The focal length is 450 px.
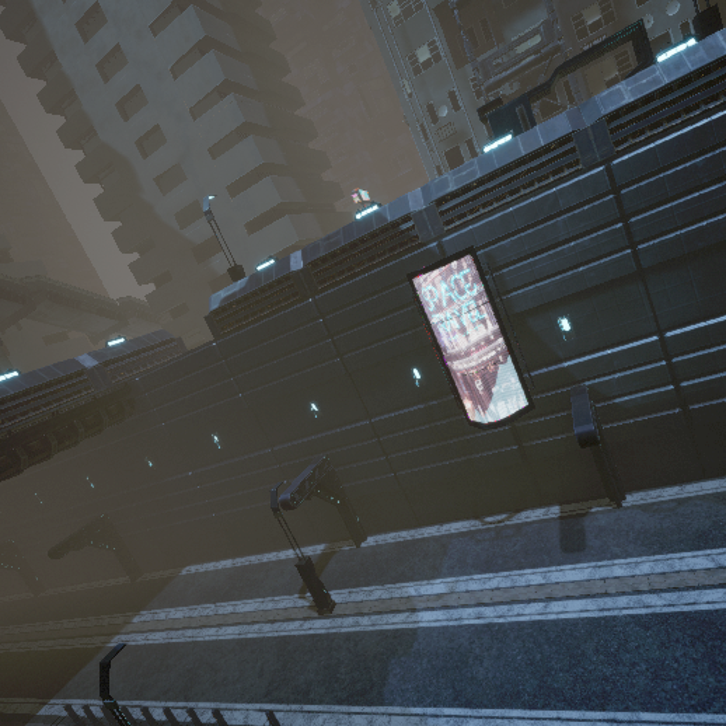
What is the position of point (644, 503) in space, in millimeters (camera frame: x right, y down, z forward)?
(10584, 5291, 16086)

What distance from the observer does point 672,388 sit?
596 inches

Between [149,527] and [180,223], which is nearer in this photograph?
[149,527]

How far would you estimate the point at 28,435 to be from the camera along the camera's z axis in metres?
20.8

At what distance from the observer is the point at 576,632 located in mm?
12539

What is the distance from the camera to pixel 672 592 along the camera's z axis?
12.4 meters

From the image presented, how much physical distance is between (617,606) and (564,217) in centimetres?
1233

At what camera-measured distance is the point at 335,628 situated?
1740cm

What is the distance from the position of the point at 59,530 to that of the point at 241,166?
29372mm

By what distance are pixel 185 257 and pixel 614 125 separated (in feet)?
112

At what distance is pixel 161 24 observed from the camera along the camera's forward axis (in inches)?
1333

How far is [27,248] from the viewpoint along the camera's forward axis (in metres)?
68.6

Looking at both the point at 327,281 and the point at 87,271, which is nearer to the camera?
the point at 327,281

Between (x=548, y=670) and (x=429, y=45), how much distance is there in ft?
104

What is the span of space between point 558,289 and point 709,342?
5195mm

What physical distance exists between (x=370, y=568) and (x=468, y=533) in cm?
470

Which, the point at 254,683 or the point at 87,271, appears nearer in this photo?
the point at 254,683

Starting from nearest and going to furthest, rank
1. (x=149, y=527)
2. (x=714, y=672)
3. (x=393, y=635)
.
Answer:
(x=714, y=672) < (x=393, y=635) < (x=149, y=527)

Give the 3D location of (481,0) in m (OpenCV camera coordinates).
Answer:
(7.14, -21.59, 26.59)

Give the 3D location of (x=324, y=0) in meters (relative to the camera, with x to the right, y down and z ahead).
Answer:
(-4.69, -46.19, 58.28)

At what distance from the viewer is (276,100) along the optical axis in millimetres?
40057

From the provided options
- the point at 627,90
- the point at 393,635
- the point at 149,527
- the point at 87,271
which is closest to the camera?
the point at 627,90

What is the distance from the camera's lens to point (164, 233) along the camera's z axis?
39189 millimetres
